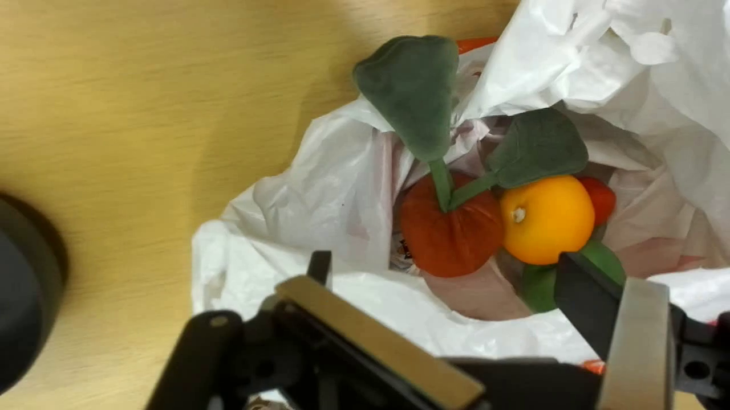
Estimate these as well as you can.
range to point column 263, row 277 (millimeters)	250
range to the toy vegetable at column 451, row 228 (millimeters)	311
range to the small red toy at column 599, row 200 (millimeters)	347
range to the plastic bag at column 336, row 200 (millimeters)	356
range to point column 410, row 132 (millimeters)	287
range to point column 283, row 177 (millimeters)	340
